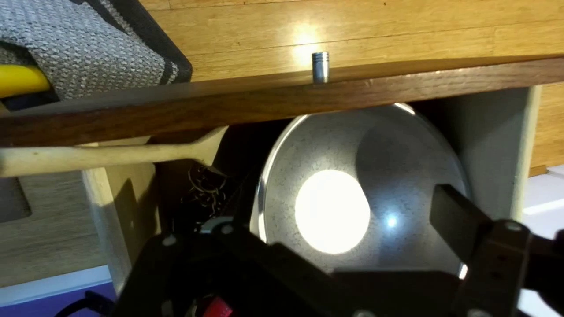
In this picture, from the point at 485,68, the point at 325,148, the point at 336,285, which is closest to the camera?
the point at 336,285

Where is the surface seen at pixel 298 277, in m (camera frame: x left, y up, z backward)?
(-0.004, -0.030, -0.084)

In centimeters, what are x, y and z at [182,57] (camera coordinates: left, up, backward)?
(32.0, 32.5, -102.0)

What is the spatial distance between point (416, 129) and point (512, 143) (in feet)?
0.235

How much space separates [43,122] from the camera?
0.459ft

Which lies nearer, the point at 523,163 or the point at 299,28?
the point at 523,163

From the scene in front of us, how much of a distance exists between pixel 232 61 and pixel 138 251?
3.098 feet

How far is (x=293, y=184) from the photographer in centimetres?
30.1

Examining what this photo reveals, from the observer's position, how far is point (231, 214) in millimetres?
309

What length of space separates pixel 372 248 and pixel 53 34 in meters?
0.858

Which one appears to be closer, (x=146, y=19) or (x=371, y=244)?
(x=371, y=244)

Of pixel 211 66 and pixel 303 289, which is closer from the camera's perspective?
pixel 303 289

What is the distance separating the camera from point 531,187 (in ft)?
4.849

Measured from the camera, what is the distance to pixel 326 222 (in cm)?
31.6

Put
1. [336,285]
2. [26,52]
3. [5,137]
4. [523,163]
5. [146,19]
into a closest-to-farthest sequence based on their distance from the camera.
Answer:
[336,285]
[5,137]
[523,163]
[26,52]
[146,19]

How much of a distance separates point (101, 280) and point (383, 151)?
113.4cm

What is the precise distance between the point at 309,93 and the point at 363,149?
167 millimetres

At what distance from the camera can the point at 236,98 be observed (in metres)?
0.155

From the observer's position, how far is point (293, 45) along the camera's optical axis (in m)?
1.106

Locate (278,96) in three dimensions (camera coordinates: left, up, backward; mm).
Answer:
(3, 32, -159)

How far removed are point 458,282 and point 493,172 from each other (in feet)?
0.692

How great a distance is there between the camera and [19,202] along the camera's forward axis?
102.7cm

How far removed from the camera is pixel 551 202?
1349 millimetres
